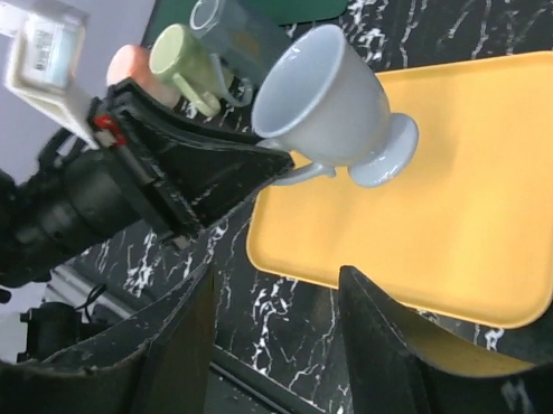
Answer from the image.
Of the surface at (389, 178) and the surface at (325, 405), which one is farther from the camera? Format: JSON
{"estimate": "surface at (325, 405)"}
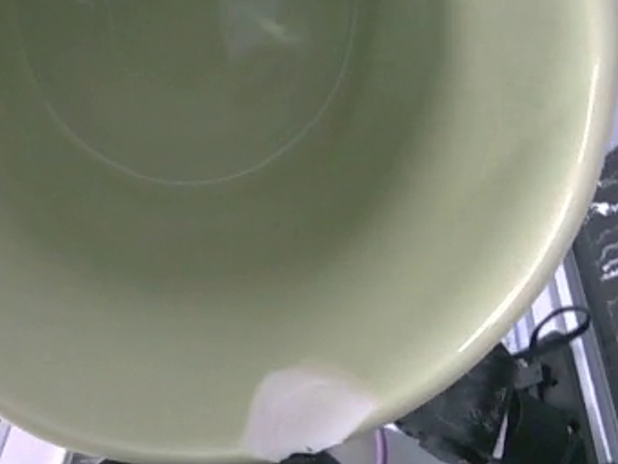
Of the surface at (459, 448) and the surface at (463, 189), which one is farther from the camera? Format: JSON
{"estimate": "surface at (459, 448)"}
